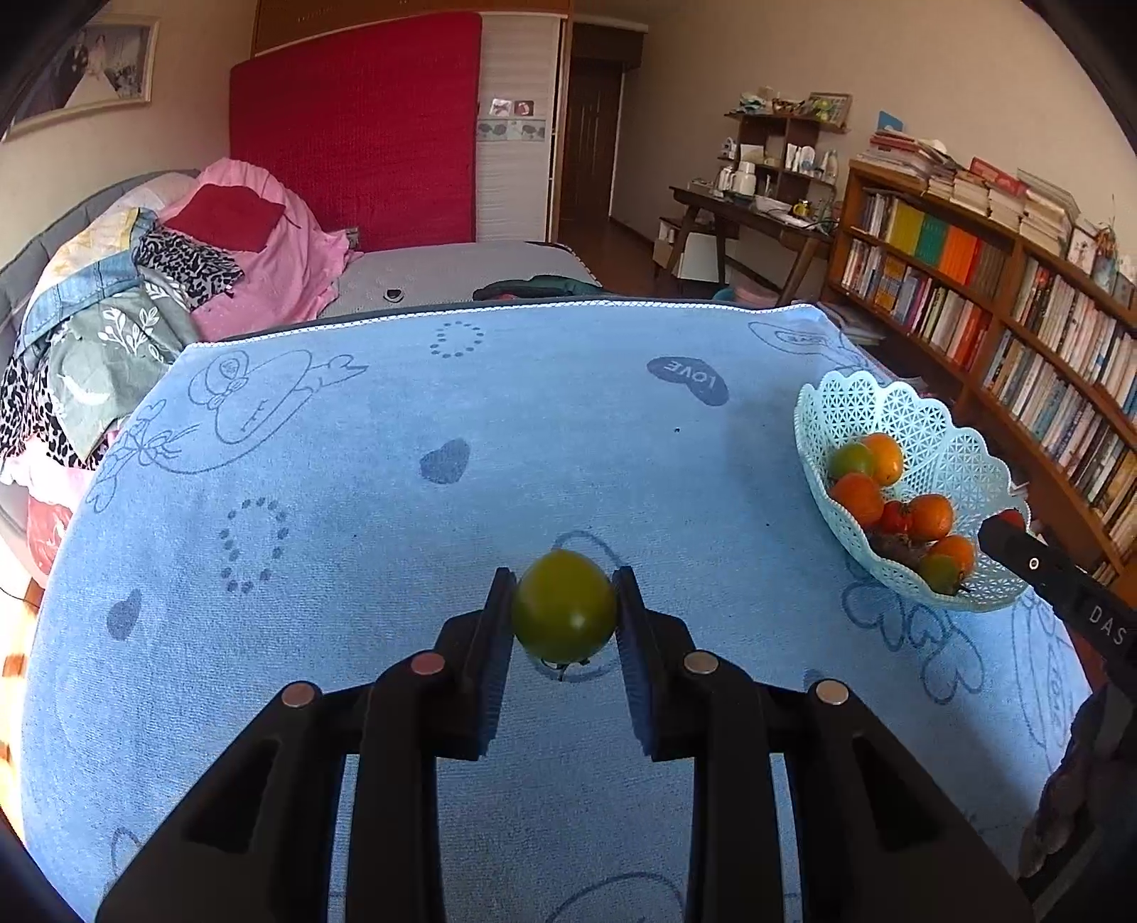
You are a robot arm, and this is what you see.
Measured point to point, the basket at pixel [937, 446] and the green tomato at pixel [562, 601] are 36 centimeters apart.
Between the basket at pixel [937, 446] and the blue towel at pixel [313, 495], the one closer to the camera is the blue towel.
The green tomato at pixel [562, 601] has a depth from the camera of 10 centimeters.
The real-world width of the green tomato at pixel [562, 601] is close to 3 centimeters.
